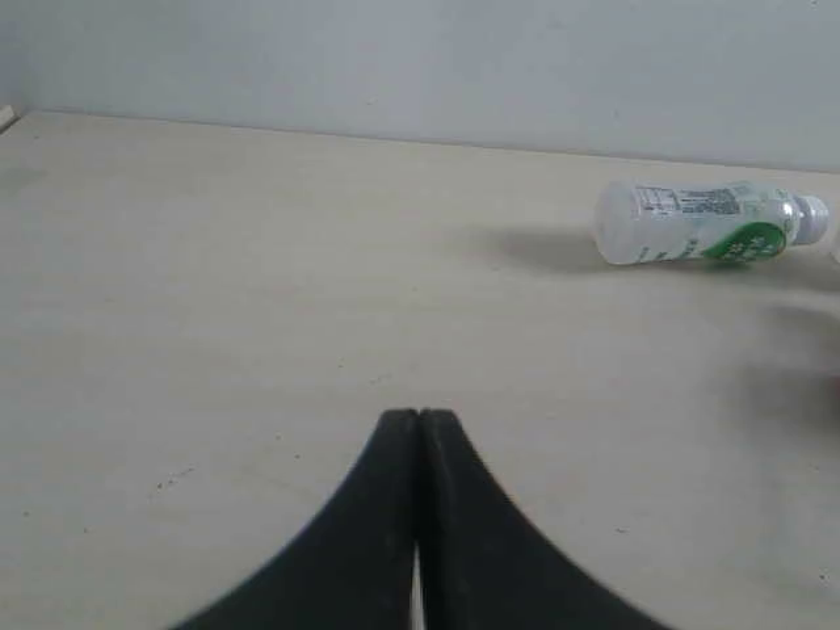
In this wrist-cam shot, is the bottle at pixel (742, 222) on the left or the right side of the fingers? right
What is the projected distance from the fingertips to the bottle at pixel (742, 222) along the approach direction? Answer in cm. 36.5
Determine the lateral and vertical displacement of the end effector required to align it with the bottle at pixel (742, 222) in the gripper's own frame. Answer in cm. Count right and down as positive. [23.7, 5.3]
